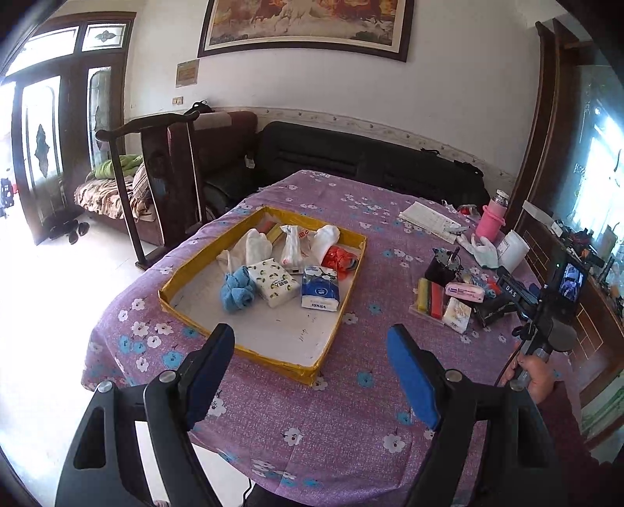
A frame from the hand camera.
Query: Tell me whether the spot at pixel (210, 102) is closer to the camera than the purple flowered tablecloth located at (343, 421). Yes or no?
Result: No.
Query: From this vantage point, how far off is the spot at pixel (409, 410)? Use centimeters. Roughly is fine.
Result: About 23 cm.
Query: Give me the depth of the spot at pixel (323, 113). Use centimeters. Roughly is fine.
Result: Close to 167 cm.
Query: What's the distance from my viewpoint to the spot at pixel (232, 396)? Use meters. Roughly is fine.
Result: It's 0.22 m away.
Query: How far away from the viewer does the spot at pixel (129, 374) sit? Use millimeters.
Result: The camera is 212 mm from the spot at pixel (129, 374).
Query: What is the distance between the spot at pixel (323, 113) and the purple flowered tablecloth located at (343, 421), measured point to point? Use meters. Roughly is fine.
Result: Roughly 2.00 m.
